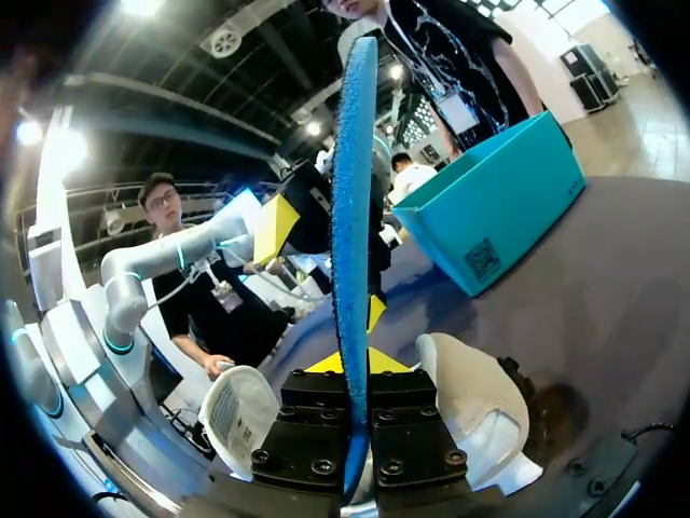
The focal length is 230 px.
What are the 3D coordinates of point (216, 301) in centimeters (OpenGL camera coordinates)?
(-60.9, -15.3, -81.2)

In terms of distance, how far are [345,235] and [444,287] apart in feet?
1.09

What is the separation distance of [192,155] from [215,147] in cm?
65.3

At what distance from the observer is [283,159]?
20.456ft

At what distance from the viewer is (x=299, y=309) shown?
418.9 centimetres

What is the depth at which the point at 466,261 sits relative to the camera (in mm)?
262

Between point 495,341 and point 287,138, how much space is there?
7.20m

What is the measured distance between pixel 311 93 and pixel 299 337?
651.1 centimetres

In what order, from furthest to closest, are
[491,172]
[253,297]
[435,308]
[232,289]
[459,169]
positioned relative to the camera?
[253,297] > [232,289] > [459,169] > [435,308] > [491,172]

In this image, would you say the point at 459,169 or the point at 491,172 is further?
the point at 459,169

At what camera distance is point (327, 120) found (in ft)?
19.25

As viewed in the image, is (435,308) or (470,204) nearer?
(470,204)

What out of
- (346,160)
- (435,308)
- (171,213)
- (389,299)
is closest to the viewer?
(346,160)

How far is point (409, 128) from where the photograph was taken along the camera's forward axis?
21.044ft

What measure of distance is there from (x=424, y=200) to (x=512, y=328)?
46.9 centimetres

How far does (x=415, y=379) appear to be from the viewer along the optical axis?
0.264 ft

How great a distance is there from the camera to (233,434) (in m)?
0.09

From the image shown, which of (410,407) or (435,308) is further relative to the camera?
(435,308)

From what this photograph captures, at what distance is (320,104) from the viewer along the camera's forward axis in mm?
5274

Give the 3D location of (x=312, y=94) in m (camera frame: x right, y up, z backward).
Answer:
(-1.331, 4.712, -4.867)

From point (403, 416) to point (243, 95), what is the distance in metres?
6.08

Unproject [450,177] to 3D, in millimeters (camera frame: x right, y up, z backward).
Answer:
(250, 245, -566)

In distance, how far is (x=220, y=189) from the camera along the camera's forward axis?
5610 mm
